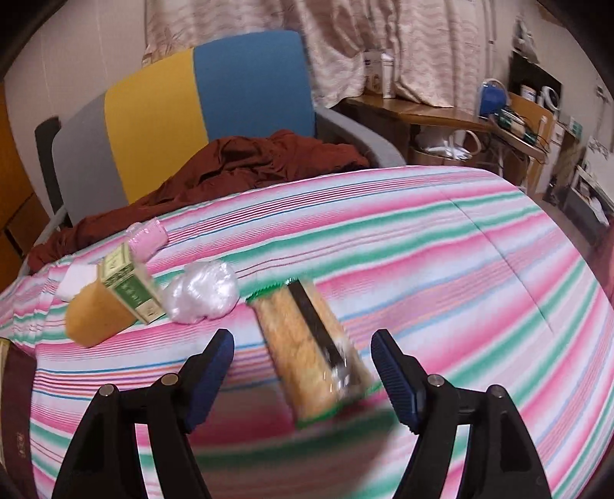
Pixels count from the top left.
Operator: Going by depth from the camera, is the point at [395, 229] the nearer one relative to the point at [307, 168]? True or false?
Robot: True.
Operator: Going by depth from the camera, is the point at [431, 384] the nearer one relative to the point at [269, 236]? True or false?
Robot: True.
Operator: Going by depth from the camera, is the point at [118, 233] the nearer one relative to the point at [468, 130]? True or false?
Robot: True.
